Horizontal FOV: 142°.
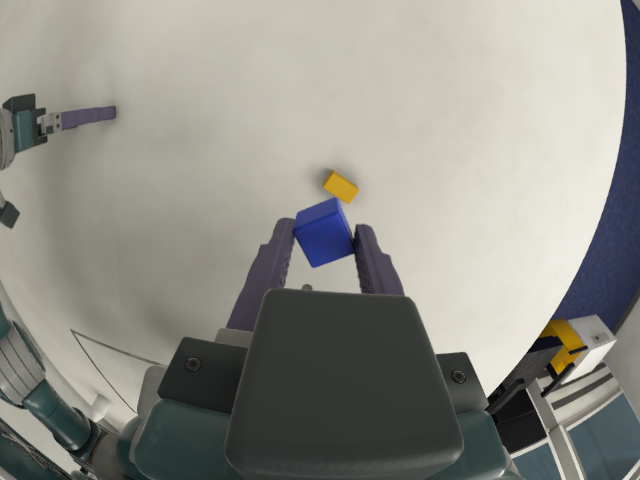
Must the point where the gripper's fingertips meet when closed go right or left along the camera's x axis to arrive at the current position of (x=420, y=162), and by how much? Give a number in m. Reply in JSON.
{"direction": "right", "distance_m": 0.110}

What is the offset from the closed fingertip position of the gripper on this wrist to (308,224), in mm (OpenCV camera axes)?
(-10, -4, -20)

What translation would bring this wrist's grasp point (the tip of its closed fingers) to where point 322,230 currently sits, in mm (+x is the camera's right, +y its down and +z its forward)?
(-1, -1, -19)

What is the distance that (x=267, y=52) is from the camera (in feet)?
0.710

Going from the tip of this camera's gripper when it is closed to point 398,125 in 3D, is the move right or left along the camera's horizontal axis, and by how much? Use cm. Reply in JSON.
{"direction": "right", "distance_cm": 8.1}

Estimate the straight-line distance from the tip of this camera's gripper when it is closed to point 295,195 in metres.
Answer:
0.134

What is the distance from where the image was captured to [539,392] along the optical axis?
170.4 cm

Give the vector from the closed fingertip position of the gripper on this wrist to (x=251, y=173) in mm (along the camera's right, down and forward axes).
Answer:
(-80, -70, 111)

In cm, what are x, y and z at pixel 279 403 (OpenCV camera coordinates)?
(-0.5, 2.1, 2.8)

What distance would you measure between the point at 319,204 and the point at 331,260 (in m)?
0.038

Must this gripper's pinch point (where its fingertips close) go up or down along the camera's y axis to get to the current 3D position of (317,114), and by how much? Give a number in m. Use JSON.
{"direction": "up", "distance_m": 0.126}

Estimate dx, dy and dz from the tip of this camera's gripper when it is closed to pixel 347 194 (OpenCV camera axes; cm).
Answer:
(2.6, -4.3, 10.0)

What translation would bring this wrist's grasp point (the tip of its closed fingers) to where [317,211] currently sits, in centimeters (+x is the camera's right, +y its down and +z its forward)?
(-0.4, -1.3, -1.0)

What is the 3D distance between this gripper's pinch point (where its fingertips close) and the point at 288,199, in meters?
0.137

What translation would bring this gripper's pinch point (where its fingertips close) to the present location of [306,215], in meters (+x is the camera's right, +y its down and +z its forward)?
(-0.011, -0.010, -0.008)

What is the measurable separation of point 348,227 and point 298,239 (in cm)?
3.5

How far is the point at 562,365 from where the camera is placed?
1.500 m

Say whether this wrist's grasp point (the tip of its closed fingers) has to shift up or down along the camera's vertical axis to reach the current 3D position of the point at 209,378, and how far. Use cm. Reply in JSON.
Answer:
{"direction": "down", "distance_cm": 3.7}

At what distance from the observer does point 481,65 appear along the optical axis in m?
0.208
